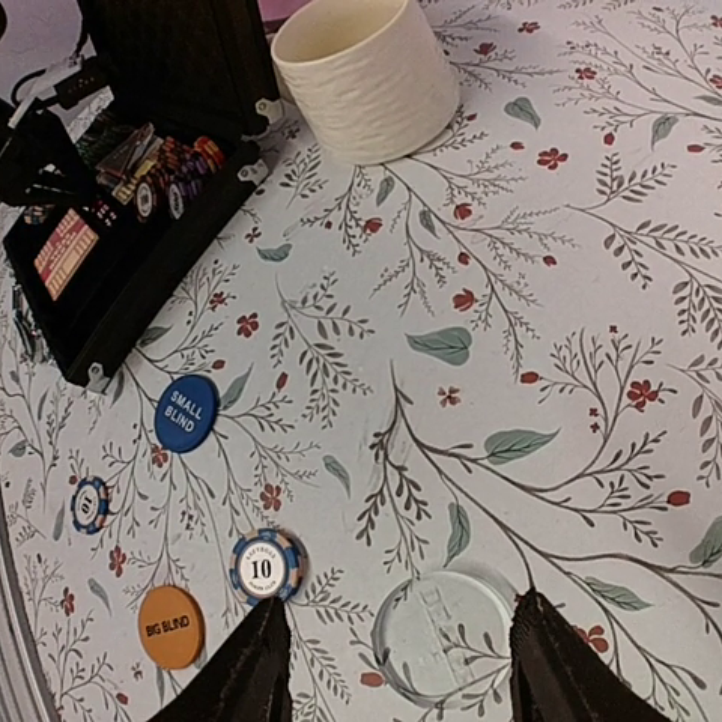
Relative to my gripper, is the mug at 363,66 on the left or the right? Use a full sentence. The side of the gripper that the mug at 363,66 is on is the left.
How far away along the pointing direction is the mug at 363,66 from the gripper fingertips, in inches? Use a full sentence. For the fingertips to be even with the mug at 363,66, the arm must advance 8.7 in.
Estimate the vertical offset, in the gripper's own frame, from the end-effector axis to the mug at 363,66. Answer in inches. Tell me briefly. Move 4.9 in up.
